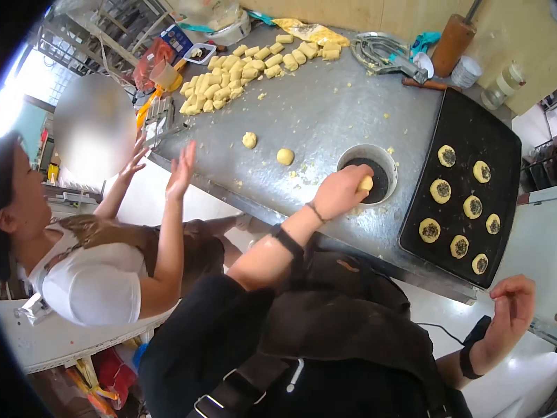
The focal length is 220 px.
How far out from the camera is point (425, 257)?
0.485 m

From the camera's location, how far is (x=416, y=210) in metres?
0.504

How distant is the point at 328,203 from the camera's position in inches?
14.47

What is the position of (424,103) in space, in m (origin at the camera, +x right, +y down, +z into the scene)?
(0.478, -0.360, 0.533)

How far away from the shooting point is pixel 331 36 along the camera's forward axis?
0.606 meters

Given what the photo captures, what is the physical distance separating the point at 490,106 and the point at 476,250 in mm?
569

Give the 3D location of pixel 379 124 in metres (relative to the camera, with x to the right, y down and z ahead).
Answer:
(0.302, -0.261, 0.568)

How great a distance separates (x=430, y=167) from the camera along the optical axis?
50.1 centimetres

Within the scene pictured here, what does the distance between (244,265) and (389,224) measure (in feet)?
1.343

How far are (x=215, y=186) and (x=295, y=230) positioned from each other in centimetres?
39.8

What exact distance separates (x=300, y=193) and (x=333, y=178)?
237mm

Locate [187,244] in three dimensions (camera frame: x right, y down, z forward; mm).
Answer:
(-349, 132, 765)

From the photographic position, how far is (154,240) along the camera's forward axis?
59.0 centimetres

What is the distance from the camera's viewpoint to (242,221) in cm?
137.8

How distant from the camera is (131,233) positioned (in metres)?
0.438

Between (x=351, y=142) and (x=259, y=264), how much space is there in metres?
0.443

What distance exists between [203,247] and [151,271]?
12.53 inches

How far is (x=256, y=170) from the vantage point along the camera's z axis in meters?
0.665
